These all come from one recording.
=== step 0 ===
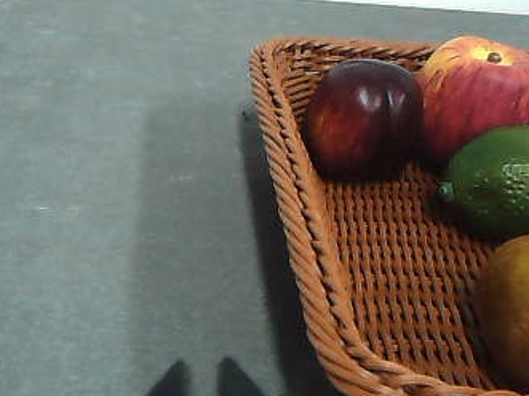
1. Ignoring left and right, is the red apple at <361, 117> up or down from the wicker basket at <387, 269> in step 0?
up
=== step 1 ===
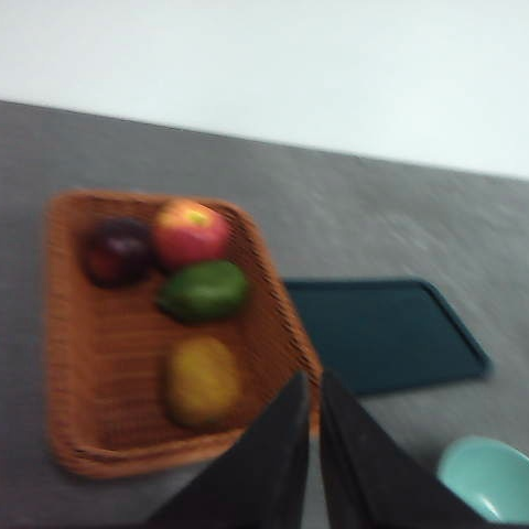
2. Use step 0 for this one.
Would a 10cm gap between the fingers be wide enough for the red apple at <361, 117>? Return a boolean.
true
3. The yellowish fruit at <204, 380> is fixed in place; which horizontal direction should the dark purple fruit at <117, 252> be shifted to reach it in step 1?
right
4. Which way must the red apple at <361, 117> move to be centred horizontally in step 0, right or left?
left
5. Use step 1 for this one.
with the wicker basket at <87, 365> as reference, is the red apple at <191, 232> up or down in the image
up
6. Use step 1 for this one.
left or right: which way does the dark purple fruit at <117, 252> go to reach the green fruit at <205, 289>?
right
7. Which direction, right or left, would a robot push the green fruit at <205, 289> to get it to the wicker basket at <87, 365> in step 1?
left
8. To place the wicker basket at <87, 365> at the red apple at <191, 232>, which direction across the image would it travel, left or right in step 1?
right
